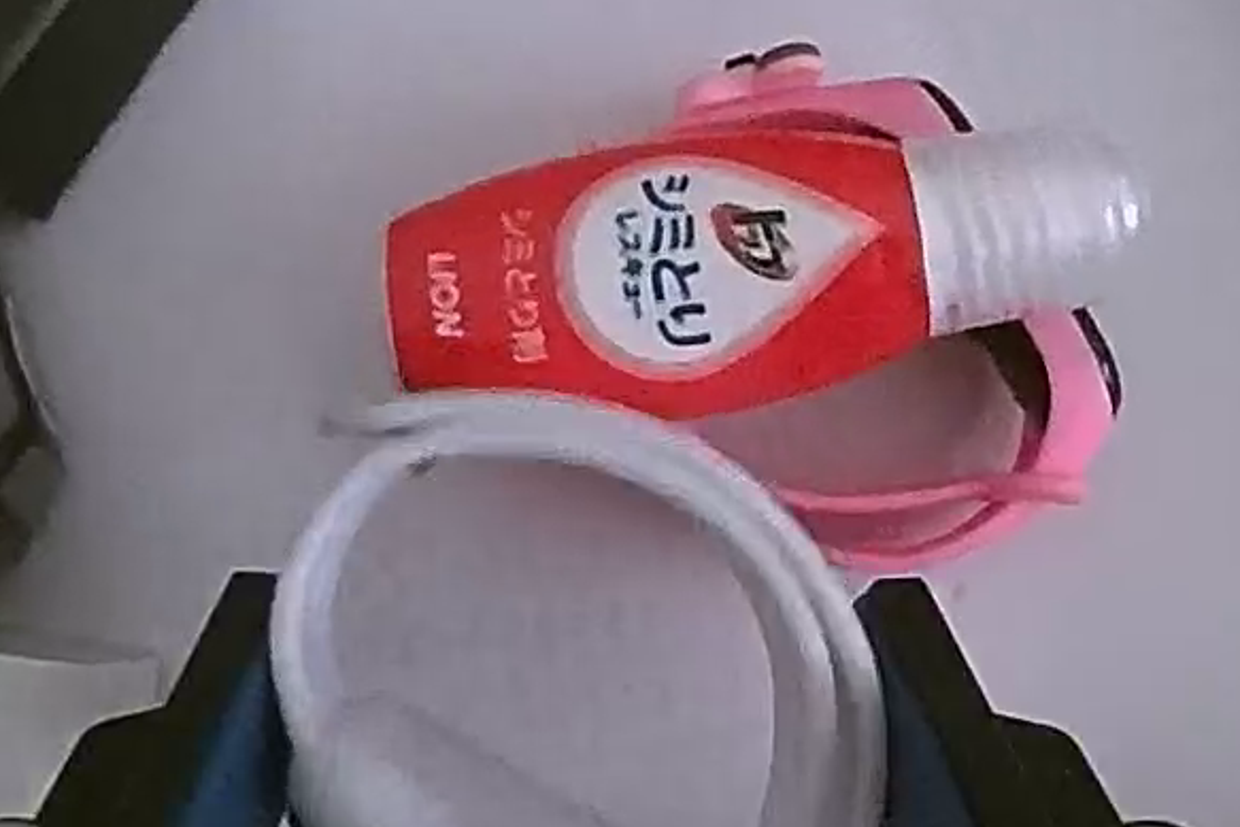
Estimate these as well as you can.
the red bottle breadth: 2.6 cm.
